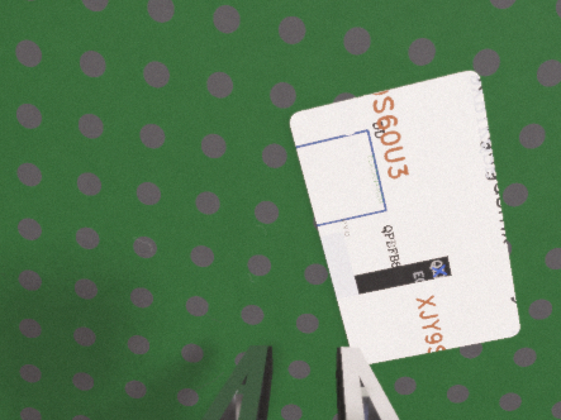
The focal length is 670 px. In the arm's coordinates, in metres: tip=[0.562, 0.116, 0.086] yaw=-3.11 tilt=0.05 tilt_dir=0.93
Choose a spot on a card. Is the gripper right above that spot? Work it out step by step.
Card: pixel (410, 216)
Spot straight below the gripper: (313, 255)
Offset right in the image ≈ 0.028 m
Offset up in the image ≈ 0.013 m
Image right, in the arm's axes = (cos(yaw), sin(yaw)) = (cos(-3.11), sin(-3.11)) = (-1.000, -0.032)
Image up, in the arm's axes = (-sin(yaw), cos(yaw)) = (0.032, -1.000)
Move = offset right × image right + offset up × image up = 0.028 × (-1.000, -0.032) + 0.013 × (0.032, -1.000) = (-0.028, -0.014) m
Target = tip + move = (0.562, 0.116) + (-0.028, -0.014) = (0.534, 0.102) m
Distance to move = √((-0.028)² + (-0.014)²) = 0.031 m
Lined up (within 0.02 m)? 0.031 ≥ 0.02, so no
